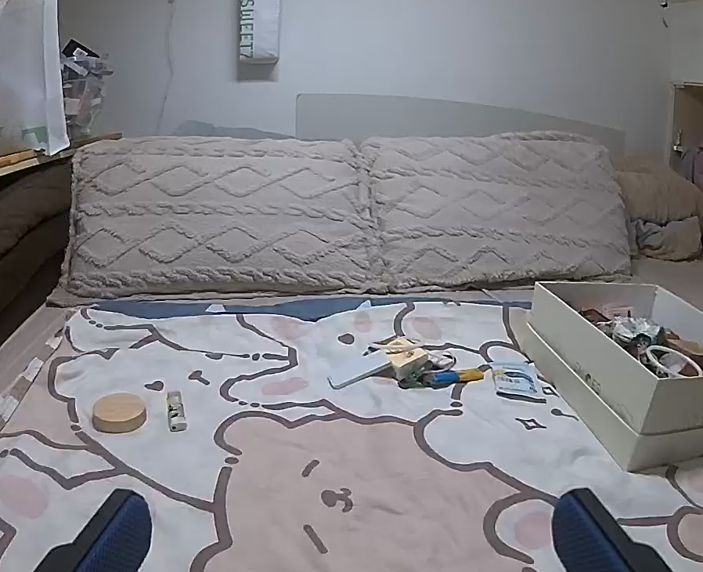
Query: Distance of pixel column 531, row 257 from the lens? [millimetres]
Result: Close to 1041 millimetres.
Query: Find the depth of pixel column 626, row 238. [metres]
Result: 1.112 metres or so.
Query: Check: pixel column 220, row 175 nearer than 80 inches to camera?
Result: Yes
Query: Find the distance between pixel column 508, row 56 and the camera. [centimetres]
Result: Looks like 141.3 centimetres.
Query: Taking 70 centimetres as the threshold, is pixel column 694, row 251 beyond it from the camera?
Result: Yes
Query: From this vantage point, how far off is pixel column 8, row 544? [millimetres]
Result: Estimated at 290 millimetres.
